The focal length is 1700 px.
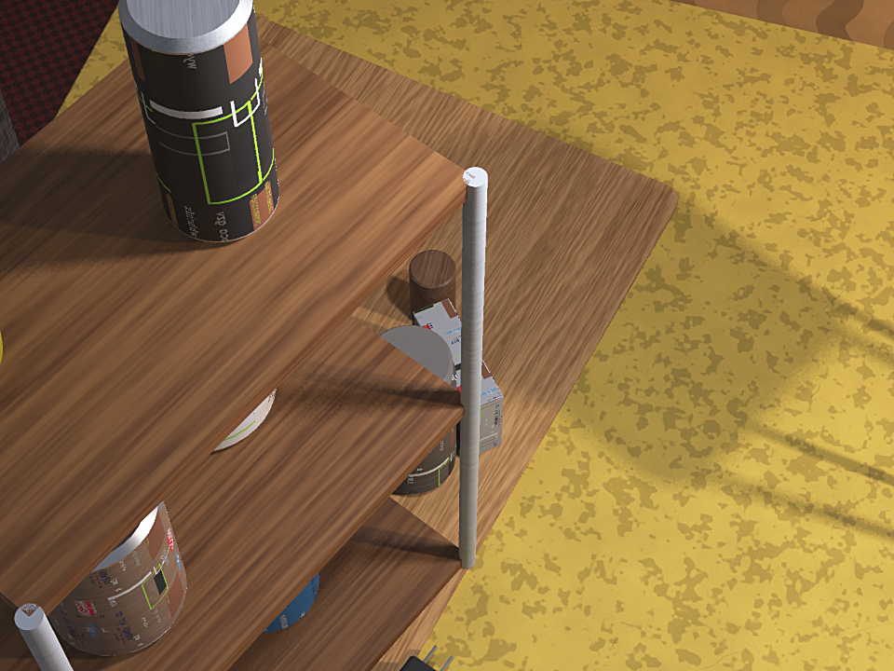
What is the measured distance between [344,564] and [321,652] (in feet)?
0.21

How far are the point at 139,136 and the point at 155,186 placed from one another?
3.2cm

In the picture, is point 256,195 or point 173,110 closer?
point 173,110

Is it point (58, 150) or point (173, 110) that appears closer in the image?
point (173, 110)

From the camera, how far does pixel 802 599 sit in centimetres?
113.3

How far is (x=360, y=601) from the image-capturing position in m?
1.12

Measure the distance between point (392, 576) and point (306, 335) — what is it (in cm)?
41.7

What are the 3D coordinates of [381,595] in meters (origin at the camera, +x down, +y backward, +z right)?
(0.171, -1.120, -0.043)

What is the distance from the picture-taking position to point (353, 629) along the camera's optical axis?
1107 millimetres

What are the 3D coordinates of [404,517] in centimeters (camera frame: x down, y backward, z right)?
(12.3, -115.1, -2.9)

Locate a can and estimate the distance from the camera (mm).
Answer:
(204, 113), 689 mm

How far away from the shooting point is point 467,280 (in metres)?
0.85

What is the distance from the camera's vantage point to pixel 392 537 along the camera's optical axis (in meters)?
1.14

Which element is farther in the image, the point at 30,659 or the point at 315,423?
the point at 315,423

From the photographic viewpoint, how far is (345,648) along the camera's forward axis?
1101 mm

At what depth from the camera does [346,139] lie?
801mm

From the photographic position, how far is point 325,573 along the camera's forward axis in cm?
112.9

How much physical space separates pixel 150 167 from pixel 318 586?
40.7 cm
